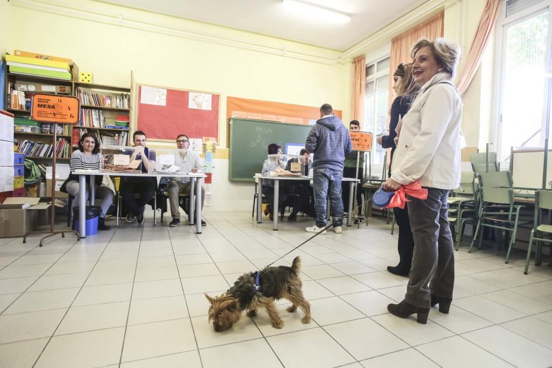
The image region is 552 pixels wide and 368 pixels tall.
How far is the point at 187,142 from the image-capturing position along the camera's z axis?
14.1 feet

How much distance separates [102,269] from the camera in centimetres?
221

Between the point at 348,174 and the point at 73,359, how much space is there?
444cm

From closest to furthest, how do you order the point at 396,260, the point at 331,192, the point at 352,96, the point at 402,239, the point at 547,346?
the point at 547,346, the point at 402,239, the point at 396,260, the point at 331,192, the point at 352,96

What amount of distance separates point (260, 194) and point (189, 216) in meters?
1.06

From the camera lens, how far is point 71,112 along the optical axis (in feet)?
9.91

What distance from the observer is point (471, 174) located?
12.1 ft

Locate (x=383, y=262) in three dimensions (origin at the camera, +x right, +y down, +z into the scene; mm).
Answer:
(946, 692, 2617)

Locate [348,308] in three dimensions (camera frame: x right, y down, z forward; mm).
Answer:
(410, 705, 1688)

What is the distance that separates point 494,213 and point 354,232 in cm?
153

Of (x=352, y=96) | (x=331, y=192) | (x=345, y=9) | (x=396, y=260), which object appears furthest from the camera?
(x=352, y=96)

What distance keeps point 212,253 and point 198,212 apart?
96 cm

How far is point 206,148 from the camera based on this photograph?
5.55 metres

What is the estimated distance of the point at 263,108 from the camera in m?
5.91

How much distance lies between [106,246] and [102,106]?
2785mm

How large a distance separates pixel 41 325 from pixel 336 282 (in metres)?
1.68

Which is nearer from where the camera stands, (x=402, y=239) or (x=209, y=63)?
(x=402, y=239)

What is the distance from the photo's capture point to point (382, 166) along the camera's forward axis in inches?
226

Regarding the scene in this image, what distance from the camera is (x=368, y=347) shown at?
4.31 feet

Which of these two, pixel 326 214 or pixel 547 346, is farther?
pixel 326 214

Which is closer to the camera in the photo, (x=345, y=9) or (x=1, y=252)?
(x=1, y=252)

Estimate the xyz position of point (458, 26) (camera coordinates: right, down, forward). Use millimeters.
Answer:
(2541, -2185, 4148)

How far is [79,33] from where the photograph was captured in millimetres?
4746
